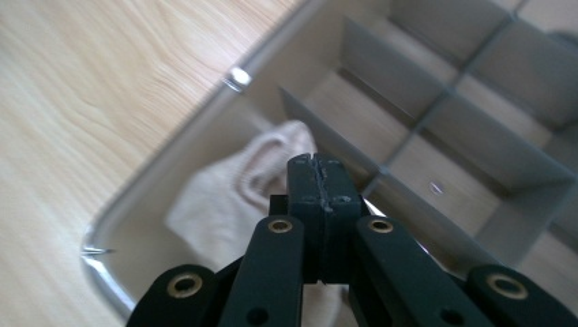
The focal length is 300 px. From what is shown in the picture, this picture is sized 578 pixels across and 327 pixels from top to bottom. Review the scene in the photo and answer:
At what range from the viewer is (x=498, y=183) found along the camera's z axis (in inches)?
7.74

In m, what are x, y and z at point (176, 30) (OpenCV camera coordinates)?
(-0.091, -0.108, 0.240)

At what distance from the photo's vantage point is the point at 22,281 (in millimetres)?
207

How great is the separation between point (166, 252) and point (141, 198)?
1.59 inches

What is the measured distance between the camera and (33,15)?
25.3 centimetres

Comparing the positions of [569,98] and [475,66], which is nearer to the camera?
[569,98]

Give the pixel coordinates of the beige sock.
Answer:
[239,198]

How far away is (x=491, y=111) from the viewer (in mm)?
209

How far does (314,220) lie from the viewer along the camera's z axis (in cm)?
8.0

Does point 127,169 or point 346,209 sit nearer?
point 346,209

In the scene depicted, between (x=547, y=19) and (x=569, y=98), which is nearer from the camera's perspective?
(x=569, y=98)

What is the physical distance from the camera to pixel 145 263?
0.469 feet

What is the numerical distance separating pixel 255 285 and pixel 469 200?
19.1 cm

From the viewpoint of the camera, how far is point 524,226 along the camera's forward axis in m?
0.154

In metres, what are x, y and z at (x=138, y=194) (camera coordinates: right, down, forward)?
(-0.067, 0.014, 0.131)

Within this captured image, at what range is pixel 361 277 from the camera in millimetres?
71

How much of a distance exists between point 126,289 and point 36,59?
0.762ft

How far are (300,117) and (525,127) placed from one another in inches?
6.24
